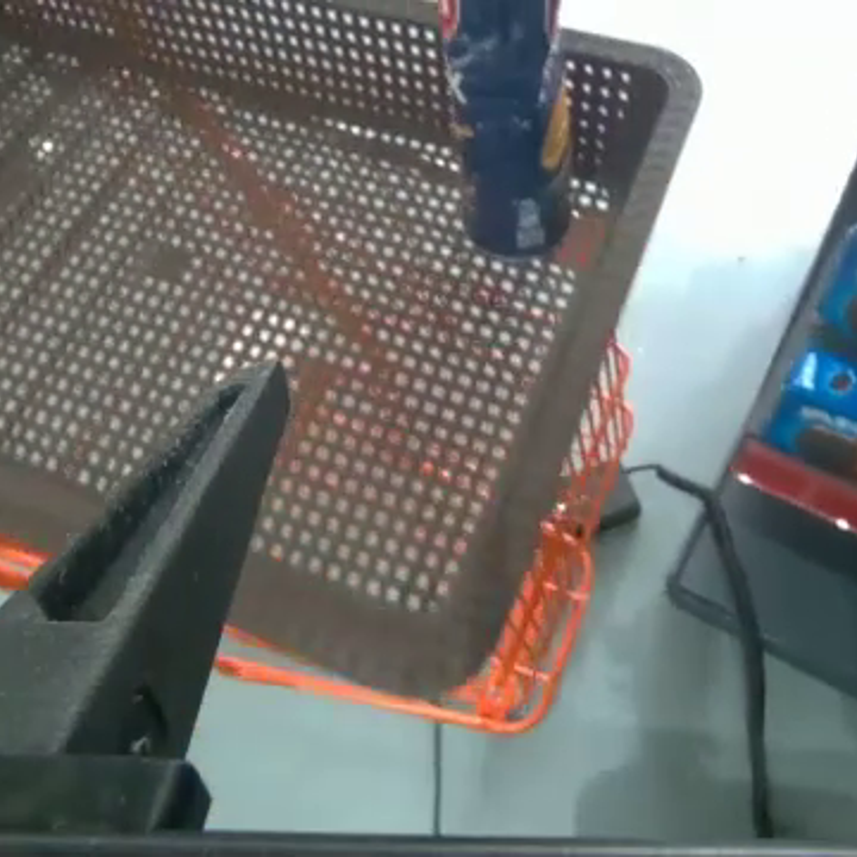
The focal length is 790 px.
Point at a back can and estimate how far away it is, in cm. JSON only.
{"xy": [505, 63], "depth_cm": 33.8}
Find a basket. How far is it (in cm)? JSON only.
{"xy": [113, 201], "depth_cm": 48.9}
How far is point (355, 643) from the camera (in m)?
0.308
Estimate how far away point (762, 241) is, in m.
1.413
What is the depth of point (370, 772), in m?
1.052
